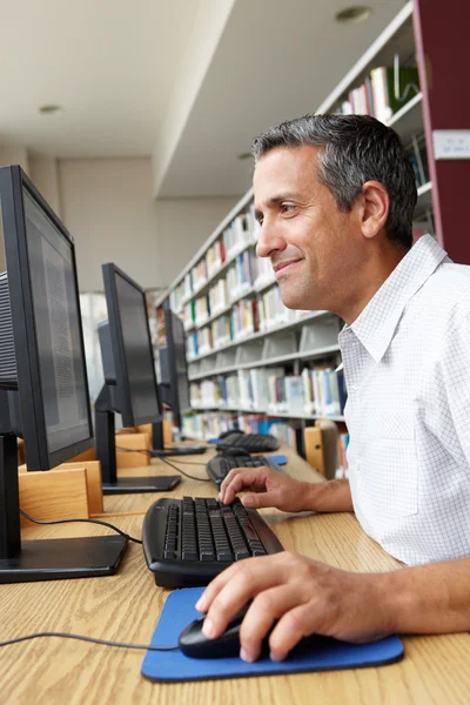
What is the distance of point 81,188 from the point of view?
848 cm

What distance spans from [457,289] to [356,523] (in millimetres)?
458

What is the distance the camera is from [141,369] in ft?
6.43

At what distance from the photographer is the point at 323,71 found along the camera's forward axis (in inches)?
219

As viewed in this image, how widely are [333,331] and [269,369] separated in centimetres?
135

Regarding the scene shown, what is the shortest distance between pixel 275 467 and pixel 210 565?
3.00 ft

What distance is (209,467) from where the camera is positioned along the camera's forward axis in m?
1.76

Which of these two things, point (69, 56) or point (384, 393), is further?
point (69, 56)

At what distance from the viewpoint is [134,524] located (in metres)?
1.24

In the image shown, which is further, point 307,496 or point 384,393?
point 307,496

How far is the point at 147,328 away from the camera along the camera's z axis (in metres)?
2.24

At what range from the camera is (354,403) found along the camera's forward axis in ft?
3.52

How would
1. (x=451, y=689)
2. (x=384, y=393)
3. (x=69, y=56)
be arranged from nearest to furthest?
(x=451, y=689), (x=384, y=393), (x=69, y=56)

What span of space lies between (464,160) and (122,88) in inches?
205

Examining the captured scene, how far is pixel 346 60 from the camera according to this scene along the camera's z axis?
5.38 m

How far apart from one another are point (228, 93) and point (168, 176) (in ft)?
7.03

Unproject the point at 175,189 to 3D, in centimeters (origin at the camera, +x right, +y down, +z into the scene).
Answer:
(-69, -189, 834)

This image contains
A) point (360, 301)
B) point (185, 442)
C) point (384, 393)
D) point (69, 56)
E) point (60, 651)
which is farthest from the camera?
point (69, 56)

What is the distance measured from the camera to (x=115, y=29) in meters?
5.86

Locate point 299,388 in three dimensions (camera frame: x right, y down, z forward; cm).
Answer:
(40, 22, 451)

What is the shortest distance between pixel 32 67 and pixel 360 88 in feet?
14.2

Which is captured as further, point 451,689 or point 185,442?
point 185,442

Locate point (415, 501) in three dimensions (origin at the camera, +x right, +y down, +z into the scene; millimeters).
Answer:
(216, 178, 864)
